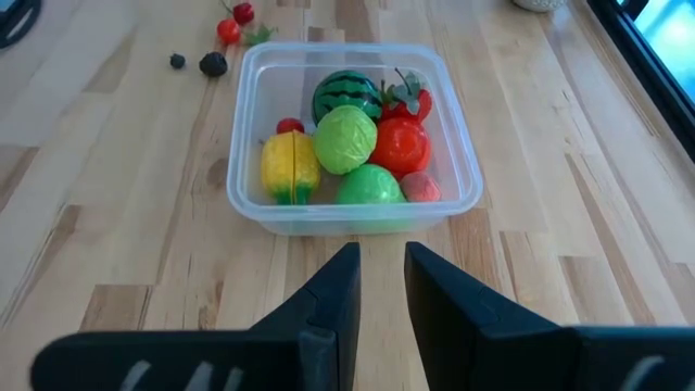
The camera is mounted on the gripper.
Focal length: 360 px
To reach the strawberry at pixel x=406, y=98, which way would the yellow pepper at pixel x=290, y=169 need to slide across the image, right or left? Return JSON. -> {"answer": "right"}
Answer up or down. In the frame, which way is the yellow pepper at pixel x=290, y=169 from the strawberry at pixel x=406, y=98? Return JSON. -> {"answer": "down"}
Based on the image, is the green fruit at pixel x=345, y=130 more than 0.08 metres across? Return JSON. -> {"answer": false}
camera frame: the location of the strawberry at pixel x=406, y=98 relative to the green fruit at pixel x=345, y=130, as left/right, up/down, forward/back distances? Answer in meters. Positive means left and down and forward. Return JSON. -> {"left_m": -0.05, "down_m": -0.04, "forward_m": 0.05}
